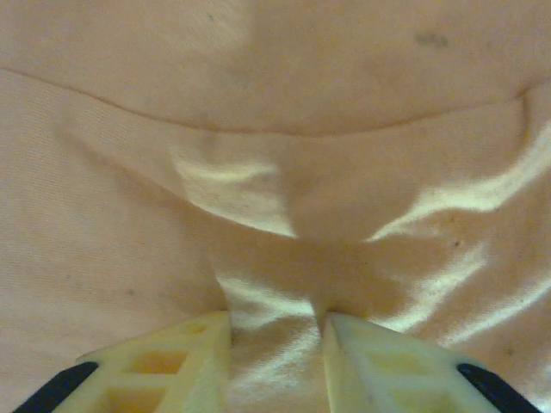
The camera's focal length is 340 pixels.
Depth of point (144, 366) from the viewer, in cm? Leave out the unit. 6.3
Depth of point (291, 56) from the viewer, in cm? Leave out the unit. 7.5
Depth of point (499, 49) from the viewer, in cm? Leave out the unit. 7.4
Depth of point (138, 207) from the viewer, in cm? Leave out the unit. 8.5
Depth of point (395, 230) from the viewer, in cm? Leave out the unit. 8.6
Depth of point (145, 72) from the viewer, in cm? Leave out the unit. 7.6
